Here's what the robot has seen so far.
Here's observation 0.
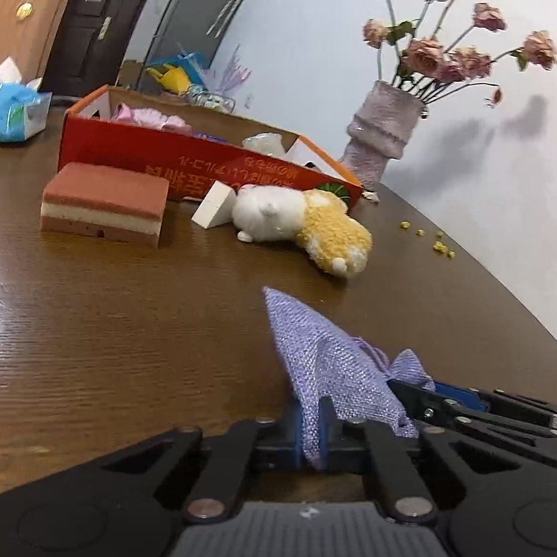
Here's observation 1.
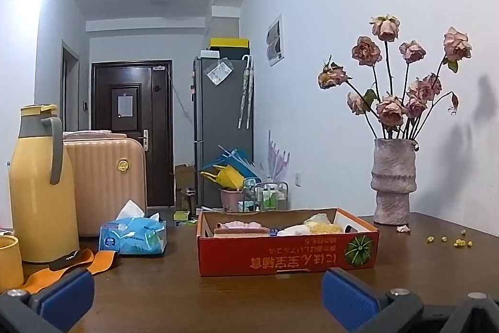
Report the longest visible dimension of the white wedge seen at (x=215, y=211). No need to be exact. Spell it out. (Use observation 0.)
Forty-three millimetres
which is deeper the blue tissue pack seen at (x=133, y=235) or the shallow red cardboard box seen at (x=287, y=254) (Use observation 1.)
The blue tissue pack
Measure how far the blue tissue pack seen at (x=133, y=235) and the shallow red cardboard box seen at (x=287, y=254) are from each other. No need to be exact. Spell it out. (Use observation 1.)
Three hundred one millimetres
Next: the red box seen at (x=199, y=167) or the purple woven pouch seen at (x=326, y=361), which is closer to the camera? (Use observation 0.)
The purple woven pouch
